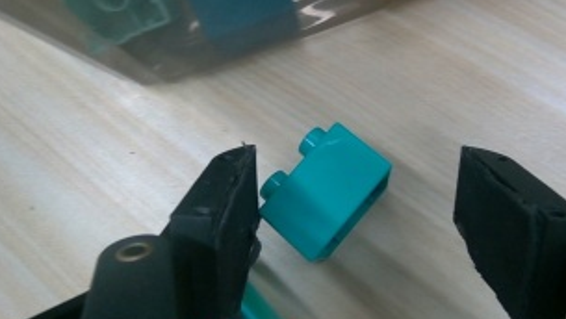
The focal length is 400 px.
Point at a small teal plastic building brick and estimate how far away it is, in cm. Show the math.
Pixel: (333, 191)
Edge pixels: (282, 235), (363, 141)
Apparent size = √((363 - 282)² + (235 - 141)²) = 124 px
Physical size ≈ 3.0 cm
Distance = focal length × physical size / apparent size = 400 × 3.0 / 124 = 9.7 cm
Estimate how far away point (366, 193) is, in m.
0.099
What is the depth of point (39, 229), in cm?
14.3
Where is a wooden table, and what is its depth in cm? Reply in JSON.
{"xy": [507, 56], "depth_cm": 13.8}
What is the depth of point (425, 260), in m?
0.125
